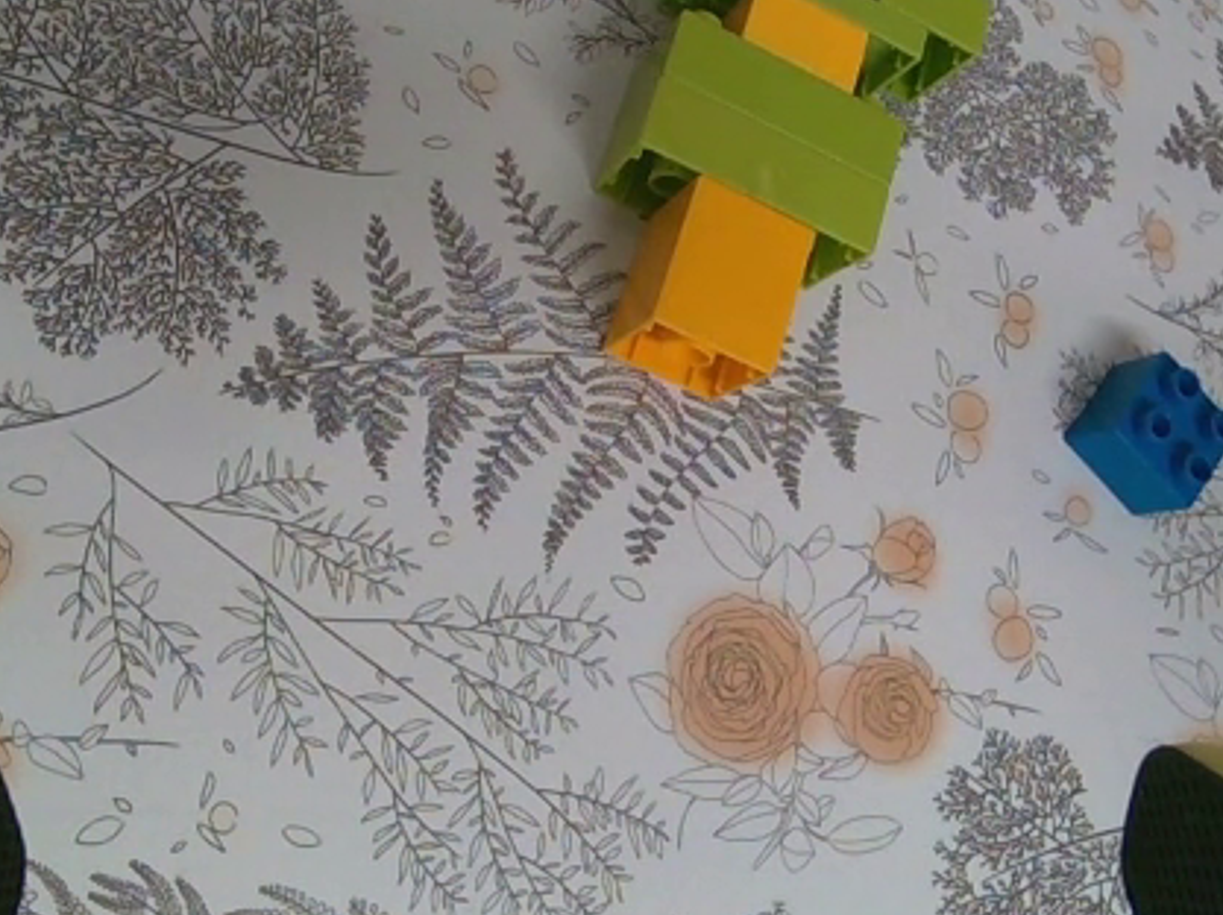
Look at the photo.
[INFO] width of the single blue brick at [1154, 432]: 4 cm
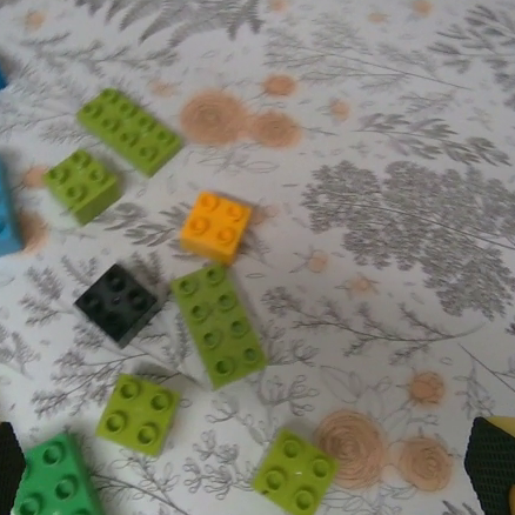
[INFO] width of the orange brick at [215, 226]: 3 cm
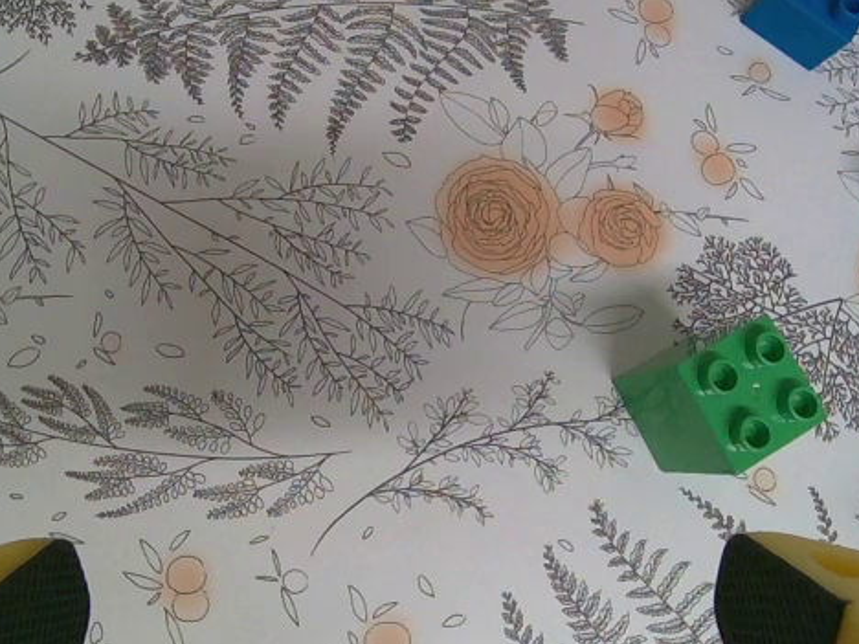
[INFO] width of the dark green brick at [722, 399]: 3 cm
